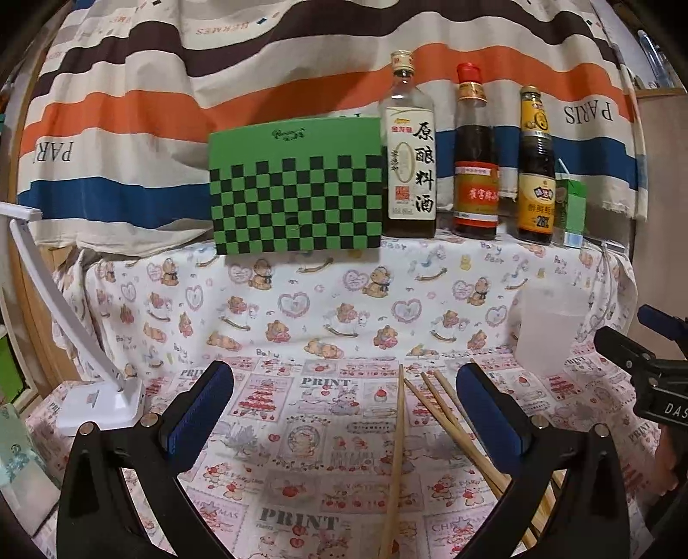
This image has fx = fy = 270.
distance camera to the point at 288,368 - 11.9 in.
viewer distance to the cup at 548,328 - 9.0 in.
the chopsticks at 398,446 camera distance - 7.4 in.
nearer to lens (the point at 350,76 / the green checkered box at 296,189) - The green checkered box at 296,189.
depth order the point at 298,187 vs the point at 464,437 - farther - The point at 298,187.
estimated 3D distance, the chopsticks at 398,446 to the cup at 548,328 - 8.2 in.
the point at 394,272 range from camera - 11.4 in.
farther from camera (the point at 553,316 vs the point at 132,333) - The point at 132,333.
